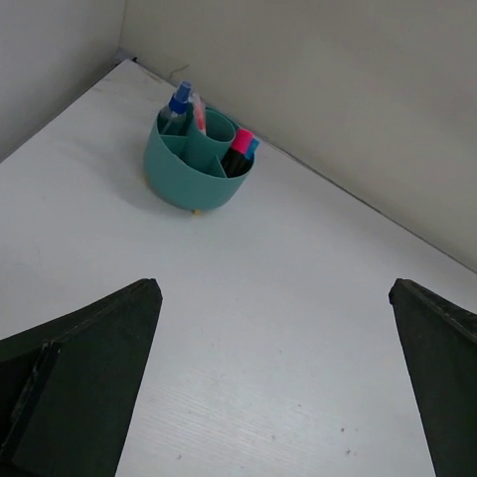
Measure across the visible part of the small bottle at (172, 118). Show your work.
True size ≈ 5.9 cm
Endpoints: (170, 135), (176, 91)
Size in the image = √((176 - 170)² + (135 - 91)²) = 44 px
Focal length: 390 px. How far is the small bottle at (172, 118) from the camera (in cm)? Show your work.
Depth = focal length × true size / size in the image = 390 × 5.9 / 44 = 52.3 cm
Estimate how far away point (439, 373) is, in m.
0.10
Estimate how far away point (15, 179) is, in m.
0.47
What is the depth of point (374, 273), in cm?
73.8
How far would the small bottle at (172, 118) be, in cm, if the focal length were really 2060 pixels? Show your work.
Depth = focal length × true size / size in the image = 2060 × 5.9 / 44 = 276.2 cm
